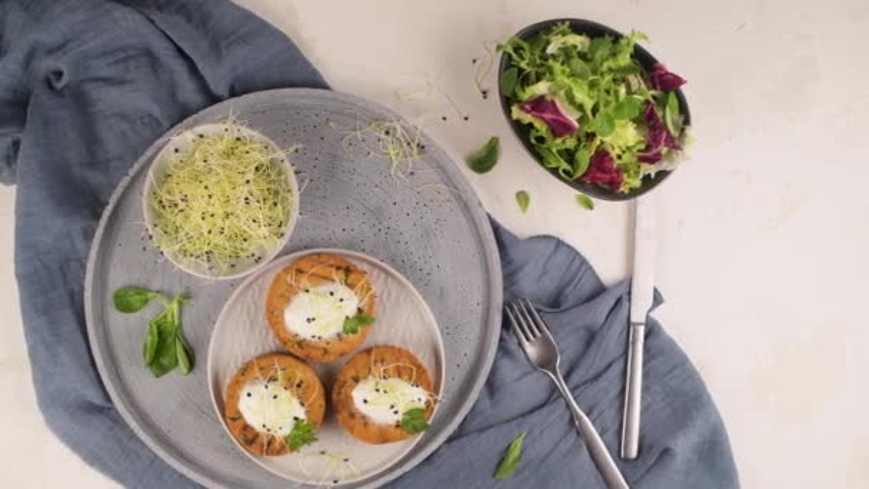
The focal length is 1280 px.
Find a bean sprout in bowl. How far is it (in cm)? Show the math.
Position in the image: (220, 200)
Endpoints: (167, 258), (273, 142)
Apparent size = √((273 − 167)² + (258 − 142)²) = 157 px
Physical size ≈ 11.5 cm
Distance from the camera = focal length × physical size / apparent size = 1280 × 11.5 / 157 = 93.8 cm
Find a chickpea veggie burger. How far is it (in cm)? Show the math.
Position in the image: (320, 306)
Endpoints: (267, 319), (373, 293)
Apparent size = √((373 − 267)² + (319 − 293)²) = 109 px
Physical size ≈ 8.1 cm
Distance from the camera = focal length × physical size / apparent size = 1280 × 8.1 / 109 = 95.1 cm
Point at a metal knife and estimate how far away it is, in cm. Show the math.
Position in the image: (638, 320)
Endpoints: (629, 458), (646, 195)
Apparent size = √((646 − 629)² + (458 − 195)²) = 264 px
Physical size ≈ 20.7 cm
Distance from the camera = focal length × physical size / apparent size = 1280 × 20.7 / 264 = 100.4 cm
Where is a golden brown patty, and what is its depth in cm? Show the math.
Position in the image: (310, 279)
Endpoints: (306, 358), (328, 255)
Apparent size = √((328 − 306)² + (358 − 255)²) = 105 px
Physical size ≈ 7.9 cm
Distance from the camera = focal length × physical size / apparent size = 1280 × 7.9 / 105 = 96.3 cm
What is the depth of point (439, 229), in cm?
99.5
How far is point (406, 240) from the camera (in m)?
0.994
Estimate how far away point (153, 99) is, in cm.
97.5
